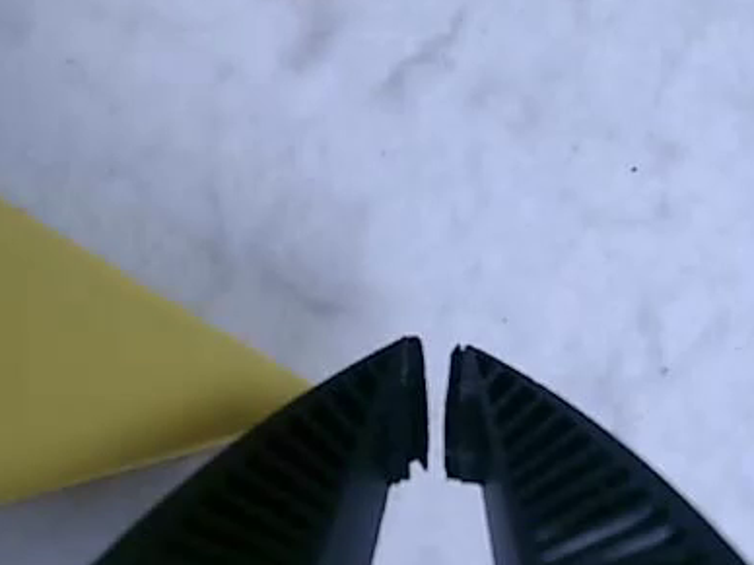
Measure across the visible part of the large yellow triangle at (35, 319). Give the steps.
Physical span: about 4.4 cm
Edge pixels: (4, 202), (79, 481)
Span in pixels = sqrt((79 - 4)^2 + (481 - 202)^2) = 289 px
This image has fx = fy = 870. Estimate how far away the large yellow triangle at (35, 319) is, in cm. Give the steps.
Depth = focal length * physical span / span in pixels = 870 * 4.4 / 289 = 13.2 cm
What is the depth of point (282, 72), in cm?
16.1
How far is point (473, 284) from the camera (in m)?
0.162
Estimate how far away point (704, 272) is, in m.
0.177
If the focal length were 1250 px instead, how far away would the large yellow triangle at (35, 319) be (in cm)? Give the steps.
Depth = focal length * physical span / span in pixels = 1250 * 4.4 / 289 = 19.0 cm
